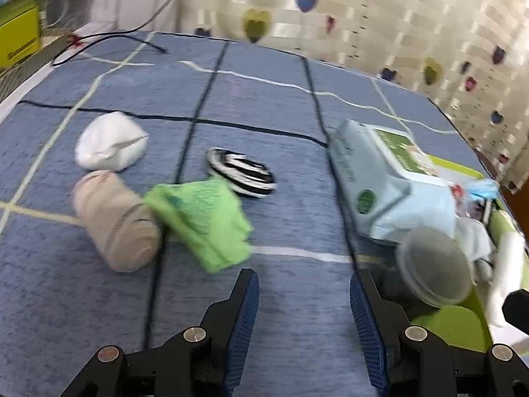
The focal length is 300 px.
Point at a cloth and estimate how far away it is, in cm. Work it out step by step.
Position in the image: (206, 215)
Endpoints: (178, 184), (245, 259)
Size in pixels = sqrt((245 - 178)^2 + (259 - 184)^2) = 101 px
Actual size ≈ 7.9 cm
Distance = focal length * actual size / size in pixels = 300 * 7.9 / 101 = 23.5 cm
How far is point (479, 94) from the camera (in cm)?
78.0
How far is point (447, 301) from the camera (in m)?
0.188
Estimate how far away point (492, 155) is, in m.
0.925
